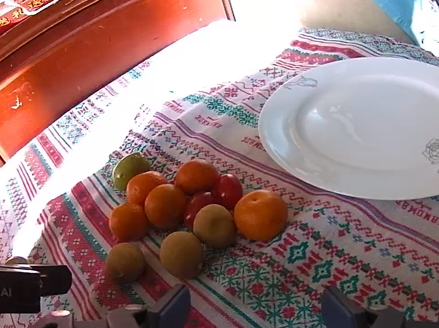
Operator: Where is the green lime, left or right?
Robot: Left.
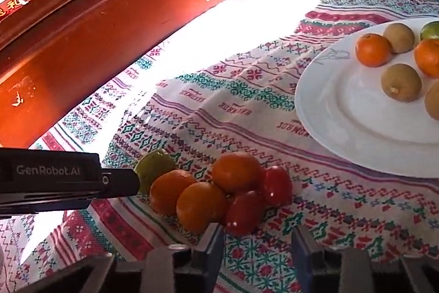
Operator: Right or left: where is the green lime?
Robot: Right.
